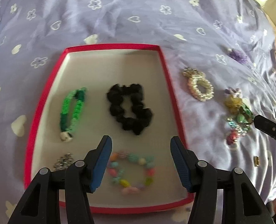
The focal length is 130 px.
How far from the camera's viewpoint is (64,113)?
173mm

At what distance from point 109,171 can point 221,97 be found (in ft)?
0.845

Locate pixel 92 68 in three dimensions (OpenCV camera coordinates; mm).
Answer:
(-90, -86, 238)

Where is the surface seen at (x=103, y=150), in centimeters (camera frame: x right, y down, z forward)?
(-2.6, 2.9, 9.3)

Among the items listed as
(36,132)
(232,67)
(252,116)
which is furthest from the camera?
(232,67)

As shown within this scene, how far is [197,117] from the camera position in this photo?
20.7 centimetres

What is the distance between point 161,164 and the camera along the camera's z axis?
0.530 ft

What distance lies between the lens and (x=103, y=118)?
190mm

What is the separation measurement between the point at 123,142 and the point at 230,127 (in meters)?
0.201

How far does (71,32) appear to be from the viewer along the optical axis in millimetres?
276

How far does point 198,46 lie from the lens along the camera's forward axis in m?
0.311

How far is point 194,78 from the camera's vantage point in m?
0.244

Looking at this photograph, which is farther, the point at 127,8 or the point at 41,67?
the point at 127,8

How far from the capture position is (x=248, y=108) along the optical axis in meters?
0.232

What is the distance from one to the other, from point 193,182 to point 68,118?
182 mm

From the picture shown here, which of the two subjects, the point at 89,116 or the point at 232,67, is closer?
the point at 89,116

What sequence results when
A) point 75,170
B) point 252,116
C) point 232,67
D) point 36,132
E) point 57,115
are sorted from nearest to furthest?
point 75,170 → point 36,132 → point 57,115 → point 252,116 → point 232,67

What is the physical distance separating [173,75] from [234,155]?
0.197 meters

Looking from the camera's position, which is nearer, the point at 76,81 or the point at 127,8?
the point at 76,81

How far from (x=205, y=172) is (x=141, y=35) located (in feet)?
1.083

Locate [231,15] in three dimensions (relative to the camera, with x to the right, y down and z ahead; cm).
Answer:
(40.9, -41.6, 33.5)

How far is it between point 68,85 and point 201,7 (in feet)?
1.788

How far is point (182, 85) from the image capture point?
0.788ft
